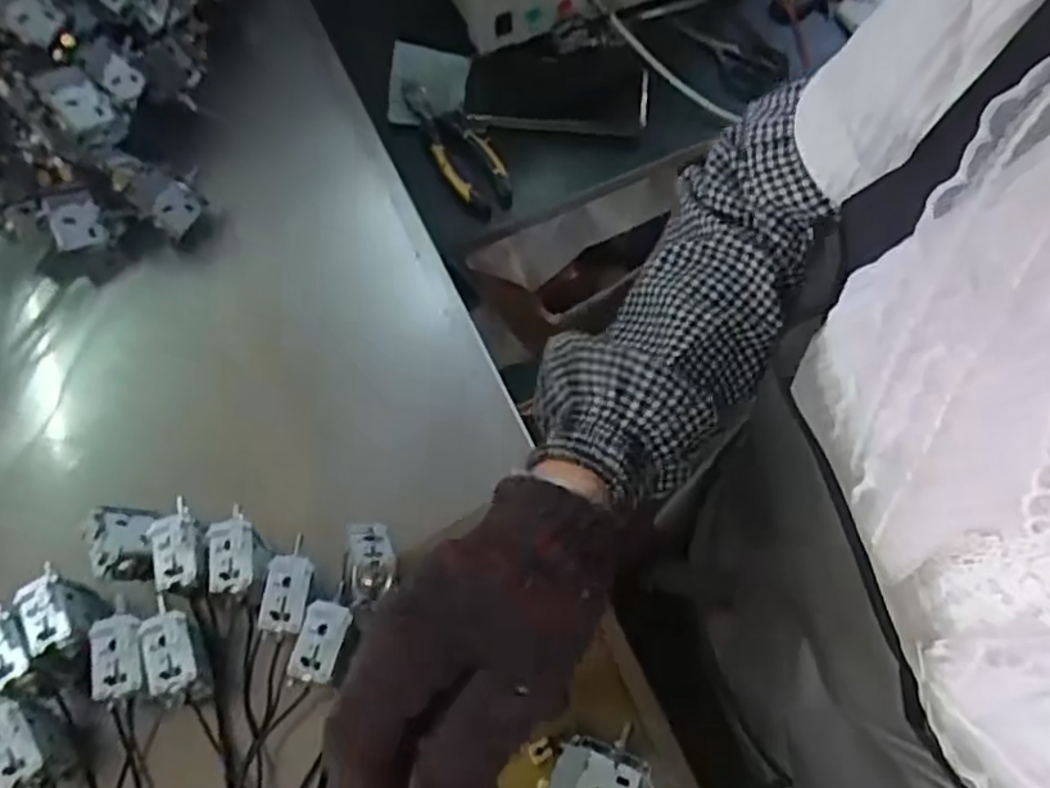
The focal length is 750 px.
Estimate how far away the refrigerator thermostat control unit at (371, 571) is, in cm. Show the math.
Edge pixels: (371, 523), (371, 604)
Real size across the view ≈ 4.6 cm
Size in pixels = 604 − 523 = 81 px
Distance from the camera = focal length × real size ÷ size in pixels = 750 × 4.6 ÷ 81 = 42.6 cm
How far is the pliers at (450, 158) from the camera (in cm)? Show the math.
Edge pixels: (411, 79), (500, 209)
Real size across the view ≈ 14.0 cm
Size in pixels = √((500 − 411)² + (209 − 79)²) = 158 px
Distance from the camera = focal length × real size ÷ size in pixels = 750 × 14.0 ÷ 158 = 66.5 cm
